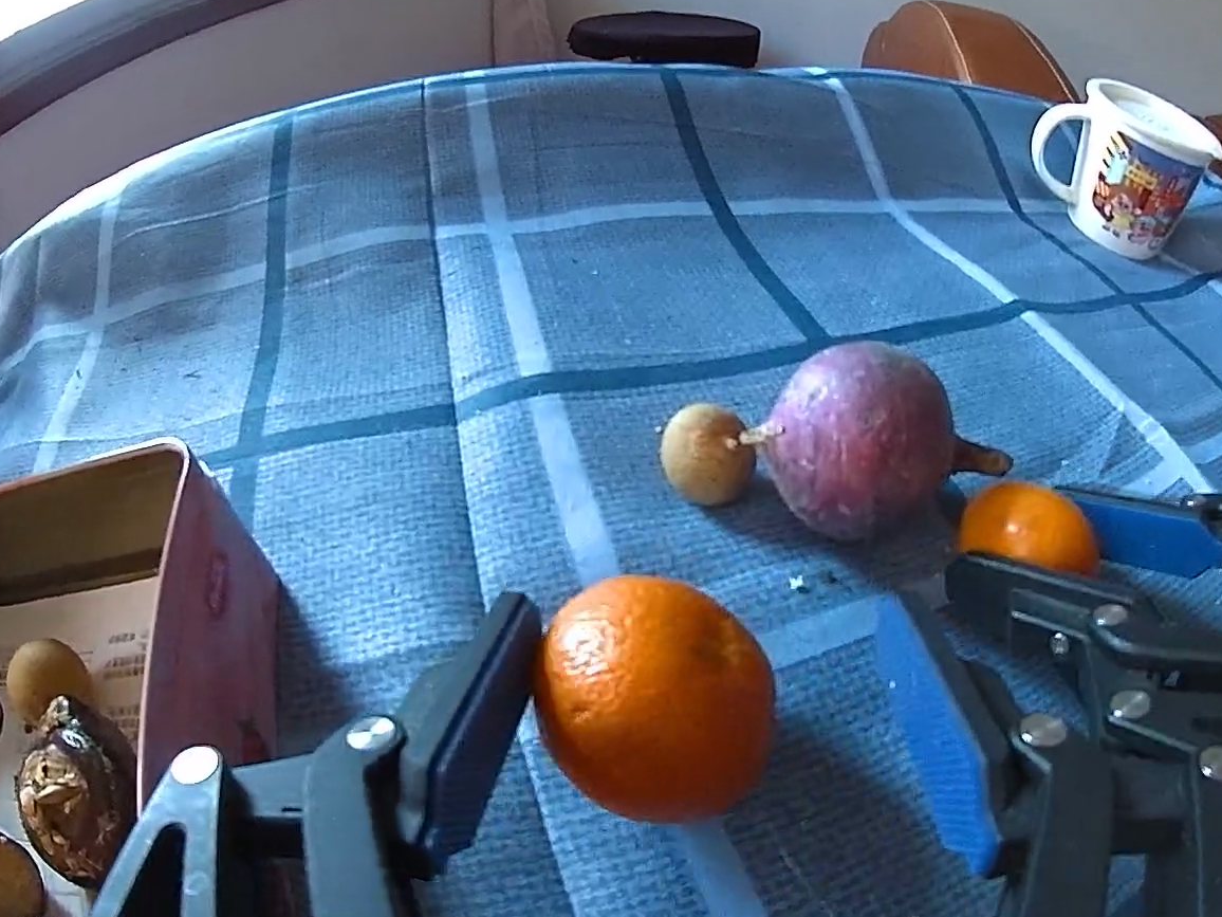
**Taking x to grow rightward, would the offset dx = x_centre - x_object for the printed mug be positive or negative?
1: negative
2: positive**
1

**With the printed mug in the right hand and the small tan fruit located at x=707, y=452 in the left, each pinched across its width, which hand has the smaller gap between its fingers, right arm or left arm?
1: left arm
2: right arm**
1

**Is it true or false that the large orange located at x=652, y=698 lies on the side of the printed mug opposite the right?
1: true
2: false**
1

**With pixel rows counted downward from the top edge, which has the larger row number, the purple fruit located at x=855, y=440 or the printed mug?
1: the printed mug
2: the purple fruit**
2

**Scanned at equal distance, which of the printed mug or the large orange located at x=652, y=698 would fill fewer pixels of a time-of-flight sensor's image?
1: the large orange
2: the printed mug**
1

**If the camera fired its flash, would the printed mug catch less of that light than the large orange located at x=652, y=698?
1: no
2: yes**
2

